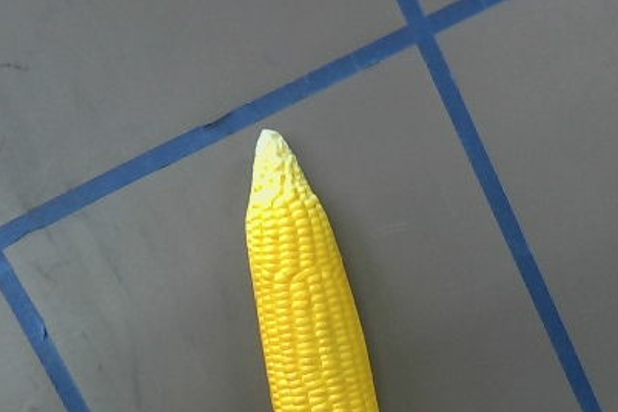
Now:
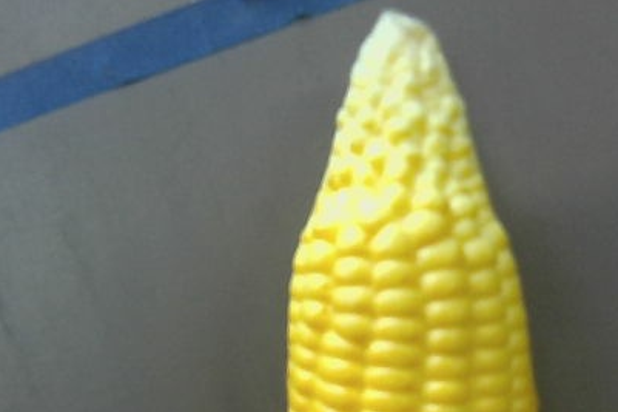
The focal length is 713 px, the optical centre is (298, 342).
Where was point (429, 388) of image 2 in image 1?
[300, 248]
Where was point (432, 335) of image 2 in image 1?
[298, 231]
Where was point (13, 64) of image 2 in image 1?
[112, 165]
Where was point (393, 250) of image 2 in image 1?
[281, 206]
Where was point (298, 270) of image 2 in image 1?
[248, 222]
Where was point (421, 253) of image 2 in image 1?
[290, 205]
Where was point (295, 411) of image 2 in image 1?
[256, 272]
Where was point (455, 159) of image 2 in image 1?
[296, 175]
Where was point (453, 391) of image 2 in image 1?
[308, 248]
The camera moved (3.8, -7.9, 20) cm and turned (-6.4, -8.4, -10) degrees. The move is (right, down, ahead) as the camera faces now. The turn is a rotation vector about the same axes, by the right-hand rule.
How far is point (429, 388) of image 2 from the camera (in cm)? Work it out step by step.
Match in image 1: (300, 248)
Lens distortion: small
Without the rotation = (300, 248) rotated by (6.4, 8.4, 10) degrees = (430, 175)
Disparity in y = 175 - 388 = -213 px
Pixels from centre = 175 - 342 = -167 px
Depth = (focal length · move down - pixels from centre · move ahead) / disparity = (713 · (-7.9) - (-167) · 20) / (-213) = (-5632.7 - (-3340)) / (-213) = -2292.7 / (-213) = 10.8 cm
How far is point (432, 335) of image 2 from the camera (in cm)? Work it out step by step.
Match in image 1: (298, 231)
Lens distortion: small
Without the rotation = (298, 231) rotated by (6.4, 8.4, 10) degrees = (431, 157)
Disparity in y = 157 - 335 = -178 px
Pixels from centre = 157 - 342 = -185 px
Depth = (focal length · move down - pixels from centre · move ahead) / disparity = (713 · (-7.9) - (-185) · 20) / (-178) = (-5632.7 - (-3700)) / (-178) = -1932.7 / (-178) = 10.9 cm
